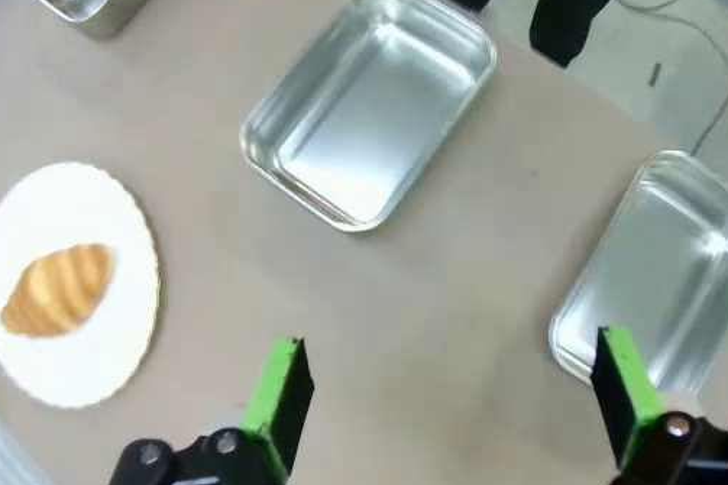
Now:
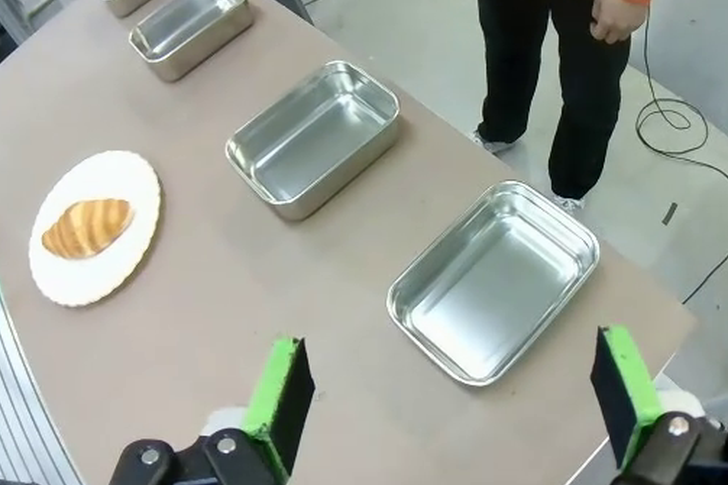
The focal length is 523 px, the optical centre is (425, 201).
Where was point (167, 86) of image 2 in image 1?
[101, 45]
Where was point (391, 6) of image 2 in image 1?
out of view
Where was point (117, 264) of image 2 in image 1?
[120, 340]
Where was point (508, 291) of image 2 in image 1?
[657, 279]
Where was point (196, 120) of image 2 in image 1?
[161, 92]
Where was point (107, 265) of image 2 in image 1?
[105, 342]
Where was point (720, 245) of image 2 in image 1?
[706, 105]
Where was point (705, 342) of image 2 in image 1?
hidden
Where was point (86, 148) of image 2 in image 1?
[11, 163]
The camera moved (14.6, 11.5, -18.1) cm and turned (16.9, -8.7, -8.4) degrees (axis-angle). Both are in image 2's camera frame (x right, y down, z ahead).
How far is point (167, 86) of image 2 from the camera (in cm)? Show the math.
Match in image 1: (101, 45)
Lens distortion: too large to triangulate
Depth ≈ 69.9 cm
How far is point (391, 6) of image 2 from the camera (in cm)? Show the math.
Match in image 1: out of view, so can't triangulate
Depth ≈ 213.9 cm
